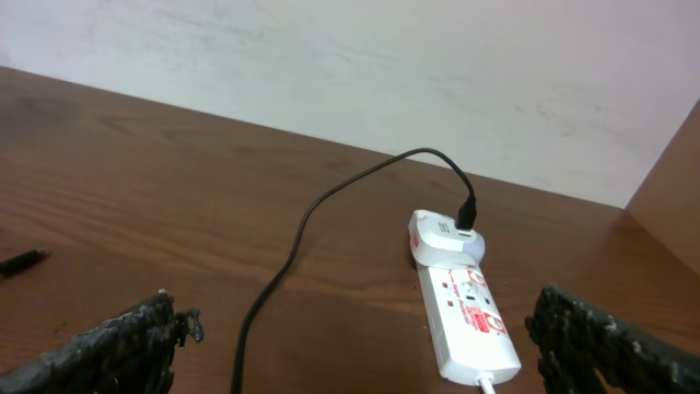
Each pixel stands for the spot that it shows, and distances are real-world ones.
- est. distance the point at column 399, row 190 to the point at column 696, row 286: 44.5 cm
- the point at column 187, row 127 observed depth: 54.2 cm
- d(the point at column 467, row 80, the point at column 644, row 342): 56.2 cm
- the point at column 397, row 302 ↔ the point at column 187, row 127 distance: 41.2 cm
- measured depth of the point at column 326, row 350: 27.5 cm
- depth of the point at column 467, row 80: 56.5 cm
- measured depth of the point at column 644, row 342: 6.2 cm
